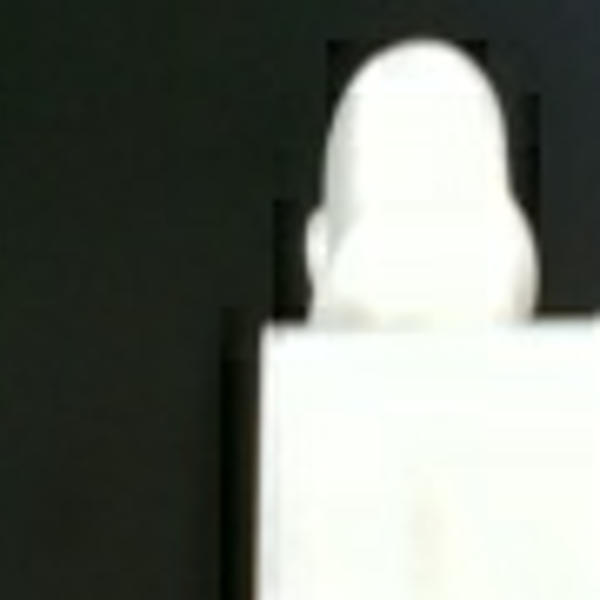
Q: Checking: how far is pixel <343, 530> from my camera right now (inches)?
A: around 3.2 in
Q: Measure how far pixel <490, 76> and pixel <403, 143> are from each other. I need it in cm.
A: around 5.2 cm
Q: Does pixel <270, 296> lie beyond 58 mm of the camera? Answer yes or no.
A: yes
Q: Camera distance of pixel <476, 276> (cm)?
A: around 9.1 cm
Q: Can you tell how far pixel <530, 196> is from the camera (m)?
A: around 0.136 m
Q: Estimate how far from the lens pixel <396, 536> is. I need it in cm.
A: around 8.2 cm
